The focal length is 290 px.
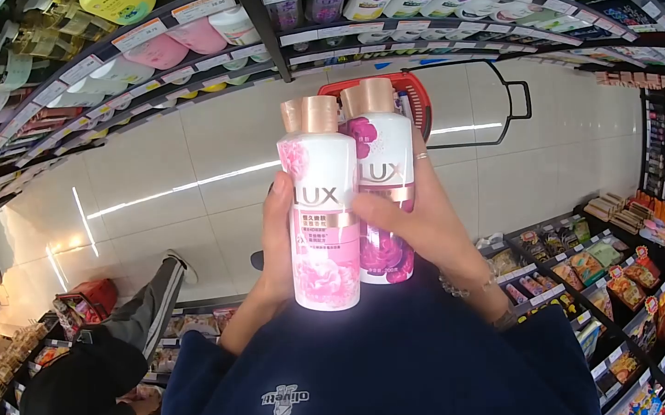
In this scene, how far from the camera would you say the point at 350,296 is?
0.759ft

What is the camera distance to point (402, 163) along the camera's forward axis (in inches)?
8.71

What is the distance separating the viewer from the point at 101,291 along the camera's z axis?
1410 millimetres

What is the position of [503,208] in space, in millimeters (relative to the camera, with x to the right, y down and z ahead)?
(1132, 5, 1644)

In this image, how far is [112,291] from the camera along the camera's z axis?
5.043ft

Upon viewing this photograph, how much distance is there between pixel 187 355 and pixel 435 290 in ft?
0.991

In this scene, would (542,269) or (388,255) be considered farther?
(542,269)

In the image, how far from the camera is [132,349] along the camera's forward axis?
72.7 cm

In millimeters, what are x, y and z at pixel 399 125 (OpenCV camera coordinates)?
(53, -65, 214)

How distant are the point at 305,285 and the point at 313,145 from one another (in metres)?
0.114

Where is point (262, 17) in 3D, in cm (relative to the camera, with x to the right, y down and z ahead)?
(-12.3, -33.9, 41.0)

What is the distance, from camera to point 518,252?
154.4 centimetres

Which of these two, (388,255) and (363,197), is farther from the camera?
(388,255)

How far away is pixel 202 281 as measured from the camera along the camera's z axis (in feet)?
5.165

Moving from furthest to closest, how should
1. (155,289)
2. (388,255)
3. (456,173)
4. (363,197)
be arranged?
(456,173), (155,289), (388,255), (363,197)

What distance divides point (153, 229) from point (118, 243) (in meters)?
0.348

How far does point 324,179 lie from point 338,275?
7.8 centimetres

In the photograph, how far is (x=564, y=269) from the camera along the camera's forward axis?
1.196 meters

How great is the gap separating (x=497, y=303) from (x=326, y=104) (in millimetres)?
307

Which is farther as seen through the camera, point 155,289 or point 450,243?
point 155,289

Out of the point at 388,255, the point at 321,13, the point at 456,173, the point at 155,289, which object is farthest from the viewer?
the point at 456,173

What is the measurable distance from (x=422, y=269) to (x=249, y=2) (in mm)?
438

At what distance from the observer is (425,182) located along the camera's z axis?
0.747 feet
